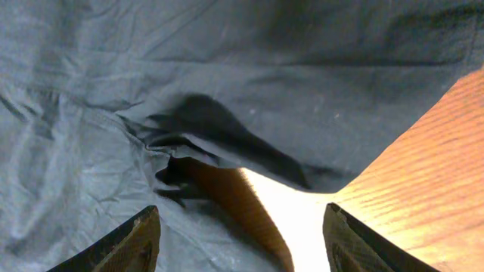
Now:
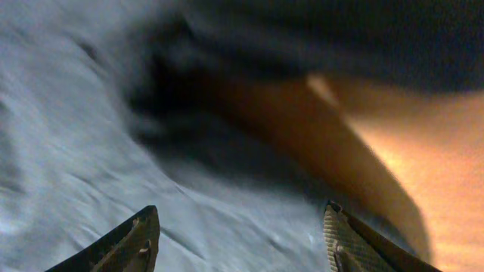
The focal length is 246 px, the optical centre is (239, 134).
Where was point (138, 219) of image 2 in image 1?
on the gripper
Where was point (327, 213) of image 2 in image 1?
on the gripper
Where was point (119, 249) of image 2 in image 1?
on the gripper
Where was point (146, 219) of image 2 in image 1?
on the gripper
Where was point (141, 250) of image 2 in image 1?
on the gripper
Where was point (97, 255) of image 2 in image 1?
on the gripper
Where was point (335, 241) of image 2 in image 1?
on the gripper
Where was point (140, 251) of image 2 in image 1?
on the gripper
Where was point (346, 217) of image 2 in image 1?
on the gripper
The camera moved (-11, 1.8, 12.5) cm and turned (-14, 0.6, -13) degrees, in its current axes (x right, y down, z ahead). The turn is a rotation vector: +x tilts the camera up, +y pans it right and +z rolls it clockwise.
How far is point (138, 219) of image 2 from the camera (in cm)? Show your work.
Match in image 1: it moves with the camera, so can't triangulate
Depth by eye ≈ 8.1 cm
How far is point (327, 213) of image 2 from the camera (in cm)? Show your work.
Match in image 1: it moves with the camera, so can't triangulate
Depth by eye ≈ 9.1 cm
